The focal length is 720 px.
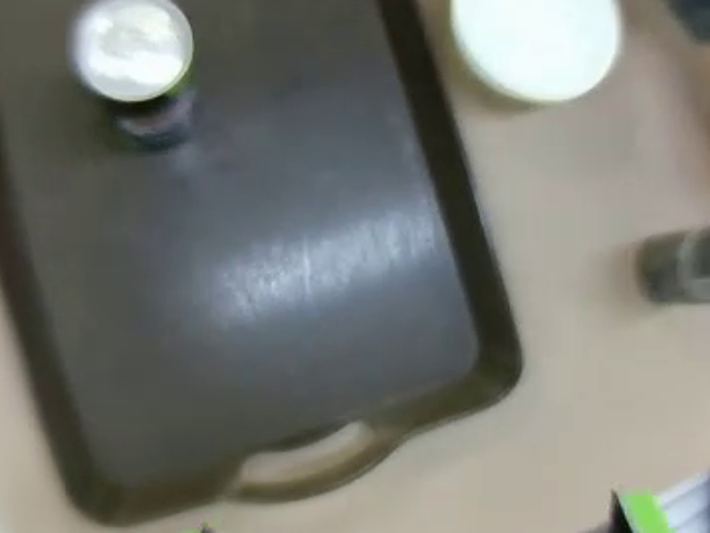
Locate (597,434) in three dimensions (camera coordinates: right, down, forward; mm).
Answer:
(167, 117, 468)

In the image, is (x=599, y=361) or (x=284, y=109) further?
(x=599, y=361)

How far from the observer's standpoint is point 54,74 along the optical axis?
1.320 feet

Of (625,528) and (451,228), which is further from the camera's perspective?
(451,228)

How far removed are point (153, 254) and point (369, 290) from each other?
0.431 ft

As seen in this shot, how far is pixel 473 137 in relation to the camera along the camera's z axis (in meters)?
0.458

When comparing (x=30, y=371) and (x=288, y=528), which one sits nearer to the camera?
(x=30, y=371)

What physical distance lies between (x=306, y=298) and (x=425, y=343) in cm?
8.0

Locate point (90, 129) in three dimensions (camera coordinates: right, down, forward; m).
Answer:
(-0.159, -0.081, 0.406)

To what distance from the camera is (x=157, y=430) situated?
0.409 metres

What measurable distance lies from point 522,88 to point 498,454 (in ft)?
0.766

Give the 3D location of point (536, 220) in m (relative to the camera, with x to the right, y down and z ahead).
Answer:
(0.120, -0.030, 0.465)

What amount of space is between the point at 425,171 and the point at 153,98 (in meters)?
0.197

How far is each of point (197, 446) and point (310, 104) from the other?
0.218 m

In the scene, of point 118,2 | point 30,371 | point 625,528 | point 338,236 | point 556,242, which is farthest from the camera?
point 556,242

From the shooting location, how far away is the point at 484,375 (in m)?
0.443

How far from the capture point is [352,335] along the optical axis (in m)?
0.434

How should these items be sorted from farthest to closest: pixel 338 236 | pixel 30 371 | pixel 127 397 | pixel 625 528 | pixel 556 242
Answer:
1. pixel 556 242
2. pixel 338 236
3. pixel 127 397
4. pixel 30 371
5. pixel 625 528

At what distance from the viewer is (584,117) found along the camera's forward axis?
0.477 meters

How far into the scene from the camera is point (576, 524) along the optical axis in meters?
0.462

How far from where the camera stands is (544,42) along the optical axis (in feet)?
1.377

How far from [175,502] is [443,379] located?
180 millimetres

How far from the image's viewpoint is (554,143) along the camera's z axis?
470mm
